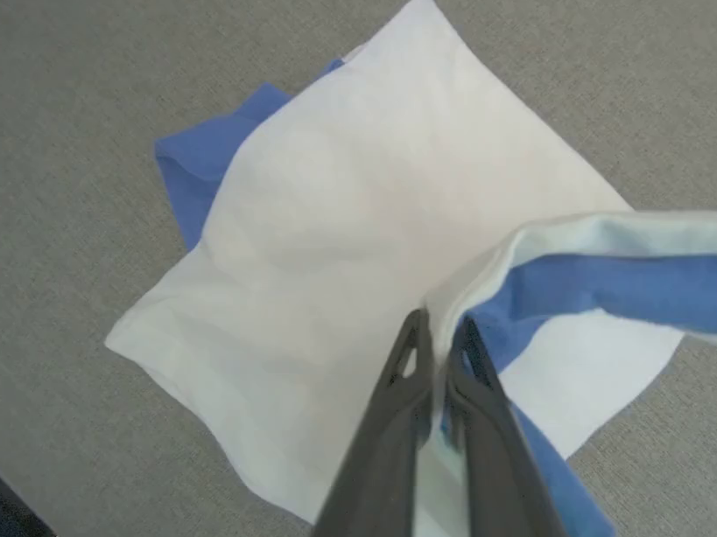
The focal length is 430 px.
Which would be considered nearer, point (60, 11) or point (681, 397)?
point (681, 397)

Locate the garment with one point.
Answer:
(650, 289)

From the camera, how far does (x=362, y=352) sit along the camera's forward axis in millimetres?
195

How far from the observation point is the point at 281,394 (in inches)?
7.75

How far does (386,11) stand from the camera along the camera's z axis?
0.22 meters

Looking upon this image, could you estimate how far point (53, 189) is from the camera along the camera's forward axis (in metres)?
0.22

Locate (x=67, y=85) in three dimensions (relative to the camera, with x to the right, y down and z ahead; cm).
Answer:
(-13.6, -8.6, 22.3)

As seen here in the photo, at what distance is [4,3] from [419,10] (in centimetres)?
20.4

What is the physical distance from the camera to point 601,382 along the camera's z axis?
0.19 meters

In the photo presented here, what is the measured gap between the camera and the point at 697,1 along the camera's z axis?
227 mm

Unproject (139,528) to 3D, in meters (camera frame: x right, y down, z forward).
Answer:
(-0.097, 0.117, 0.201)

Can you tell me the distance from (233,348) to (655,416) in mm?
201

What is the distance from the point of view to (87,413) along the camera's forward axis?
20.7 cm

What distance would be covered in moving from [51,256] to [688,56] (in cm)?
34.4

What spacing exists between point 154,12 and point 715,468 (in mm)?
355

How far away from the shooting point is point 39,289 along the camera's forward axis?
21.3 cm
